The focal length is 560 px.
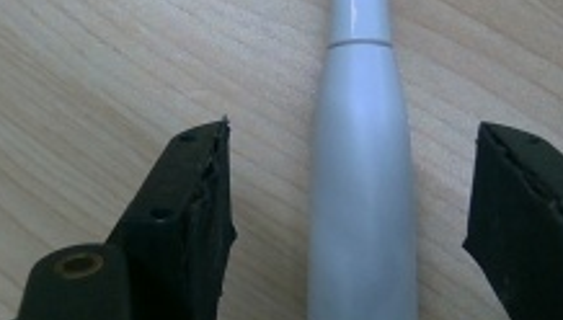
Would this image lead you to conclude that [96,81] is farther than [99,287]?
Yes

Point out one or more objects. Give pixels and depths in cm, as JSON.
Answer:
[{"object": "white electric toothbrush", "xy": [362, 207], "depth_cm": 11.2}]

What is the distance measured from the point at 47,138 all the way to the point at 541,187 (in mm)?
122

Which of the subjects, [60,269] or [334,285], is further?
[334,285]

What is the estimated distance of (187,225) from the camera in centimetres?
7.6

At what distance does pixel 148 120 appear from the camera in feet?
0.484

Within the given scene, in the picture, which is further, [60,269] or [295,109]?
[295,109]

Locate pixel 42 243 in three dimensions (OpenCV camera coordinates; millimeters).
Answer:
(-61, 21, 148)

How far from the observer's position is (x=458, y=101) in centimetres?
14.3

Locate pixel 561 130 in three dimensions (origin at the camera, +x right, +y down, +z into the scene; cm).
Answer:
(7.2, -0.8, 14.1)

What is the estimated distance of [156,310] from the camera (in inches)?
2.97

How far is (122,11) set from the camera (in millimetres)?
149

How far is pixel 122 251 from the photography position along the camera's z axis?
73 millimetres

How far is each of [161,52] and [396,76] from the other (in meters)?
0.062

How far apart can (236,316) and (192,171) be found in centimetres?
7.0

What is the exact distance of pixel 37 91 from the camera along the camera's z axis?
0.492 feet

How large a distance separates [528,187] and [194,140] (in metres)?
0.053

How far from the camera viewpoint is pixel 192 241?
0.077 metres
